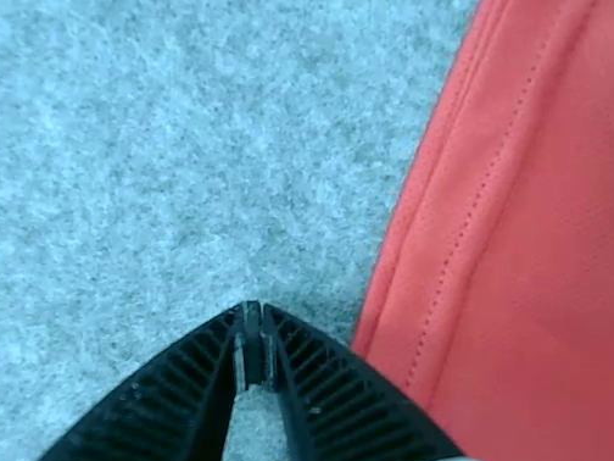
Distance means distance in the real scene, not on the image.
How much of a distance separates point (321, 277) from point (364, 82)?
0.05 meters

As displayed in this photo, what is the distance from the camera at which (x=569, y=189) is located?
127mm

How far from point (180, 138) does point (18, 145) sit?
0.04 metres

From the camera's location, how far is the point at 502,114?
124mm

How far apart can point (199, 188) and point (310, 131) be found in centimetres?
2.9

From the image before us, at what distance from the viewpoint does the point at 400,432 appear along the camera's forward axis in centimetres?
8.8

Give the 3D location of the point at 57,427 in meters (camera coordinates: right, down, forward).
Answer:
(-0.062, 0.049, 0.136)

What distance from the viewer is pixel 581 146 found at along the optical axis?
125 millimetres

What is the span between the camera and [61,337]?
0.13m

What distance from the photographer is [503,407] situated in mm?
132

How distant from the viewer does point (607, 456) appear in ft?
0.43

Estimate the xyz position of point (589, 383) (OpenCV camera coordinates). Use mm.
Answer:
(65, 35, 131)

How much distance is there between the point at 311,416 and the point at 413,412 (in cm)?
1.7

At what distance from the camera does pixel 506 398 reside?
5.18 inches

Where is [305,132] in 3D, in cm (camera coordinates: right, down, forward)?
(0.0, -2.3, 12.8)

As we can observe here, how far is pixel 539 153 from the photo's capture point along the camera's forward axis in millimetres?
126

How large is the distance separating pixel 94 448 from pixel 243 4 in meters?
0.10

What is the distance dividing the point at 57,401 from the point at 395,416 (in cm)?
8.8
